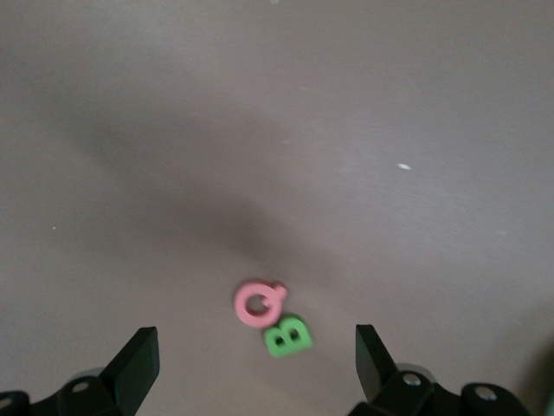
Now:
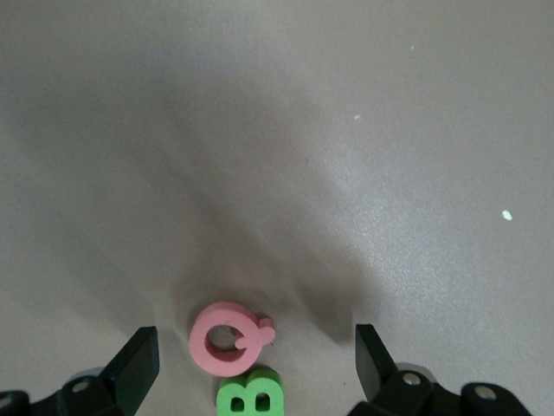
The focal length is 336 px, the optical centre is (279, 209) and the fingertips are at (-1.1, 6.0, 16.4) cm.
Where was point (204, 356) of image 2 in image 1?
[246, 316]
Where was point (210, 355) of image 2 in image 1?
[250, 315]
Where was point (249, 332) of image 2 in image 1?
[271, 295]
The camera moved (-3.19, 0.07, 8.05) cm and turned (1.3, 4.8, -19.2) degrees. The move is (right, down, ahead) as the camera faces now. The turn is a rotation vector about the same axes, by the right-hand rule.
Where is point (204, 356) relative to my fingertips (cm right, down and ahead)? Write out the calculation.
Match in image 1: (246, 316)
Lens distortion: small
Corrected for the turn = (246, 316) rotated by (-1.3, -4.8, 19.2) degrees = (182, 304)
Parallax in y = 304 - 356 = -52 px
Pixels from centre = 304 - 209 = 95 px
Depth = (focal length * move down - pixels from centre * move ahead) / parallax = (336 * 0.07 - 95 * 8.05) / (-52) = (23.52 - 764.75) / (-52) = -741.23 / (-52) = 14.3 cm
Right of the camera = (x - centre x) * depth / focal length = (204 - 279) * 14.3 / 336 = -3.2 cm
Down from the camera = (y - centre y) * depth / focal length = (356 - 209) * 14.3 / 336 = 6.3 cm
Offset = (right, down, depth) - fingertips = (-3.2, 6.3, 14.3) - (-1.1, 6.0, 16.4) = (-2.1, 0.3, -2.1) cm
Between the fingers? maybe
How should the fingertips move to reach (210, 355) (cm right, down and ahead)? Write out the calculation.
Match in image 1: (250, 315)
Lens distortion: small
Corrected for the turn = (250, 315) rotated by (-1.3, -4.8, 19.2) degrees = (186, 304)
Parallax in y = 304 - 355 = -51 px
Pixels from centre = 304 - 209 = 95 px
Depth = (focal length * move down - pixels from centre * move ahead) / parallax = (336 * 0.07 - 95 * 8.05) / (-51) = (23.52 - 764.75) / (-51) = -741.23 / (-51) = 14.5 cm
Right of the camera = (x - centre x) * depth / focal length = (210 - 279) * 14.5 / 336 = -3.0 cm
Down from the camera = (y - centre y) * depth / focal length = (355 - 209) * 14.5 / 336 = 6.3 cm
Offset = (right, down, depth) - fingertips = (-3.0, 6.3, 14.5) - (-1.1, 6.0, 16.4) = (-1.9, 0.3, -1.9) cm
Between the fingers? yes
